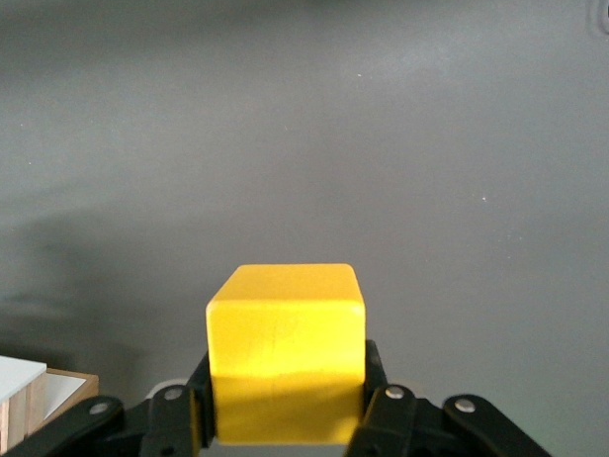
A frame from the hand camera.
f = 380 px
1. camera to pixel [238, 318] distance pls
approximately 123 mm
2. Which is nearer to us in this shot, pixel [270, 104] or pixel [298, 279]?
pixel [298, 279]
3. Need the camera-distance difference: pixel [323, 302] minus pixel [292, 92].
approximately -421 mm
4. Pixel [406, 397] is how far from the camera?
approximately 111 mm
